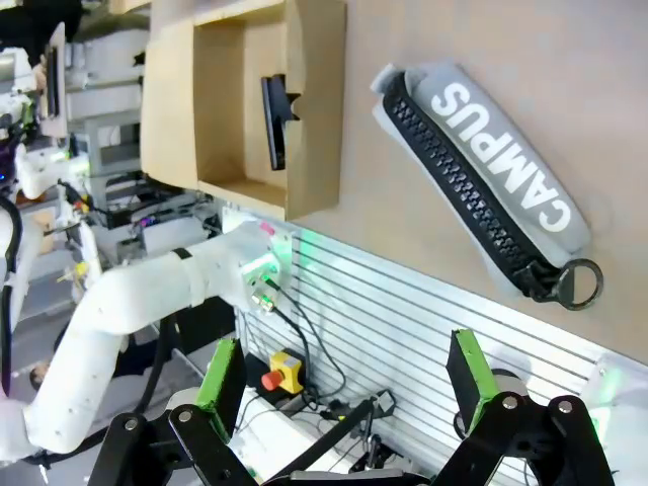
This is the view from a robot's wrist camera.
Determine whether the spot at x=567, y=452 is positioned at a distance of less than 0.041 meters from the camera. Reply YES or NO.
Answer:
NO
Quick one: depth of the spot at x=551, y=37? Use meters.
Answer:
About 0.225 meters.
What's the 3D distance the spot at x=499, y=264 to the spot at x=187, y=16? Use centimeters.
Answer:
Approximately 47.3 centimeters.
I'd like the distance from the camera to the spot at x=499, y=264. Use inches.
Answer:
About 10.0 inches from the camera.
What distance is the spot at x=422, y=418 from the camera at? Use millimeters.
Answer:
Close to 652 millimeters.
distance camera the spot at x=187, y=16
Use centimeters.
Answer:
About 40.1 centimeters from the camera.
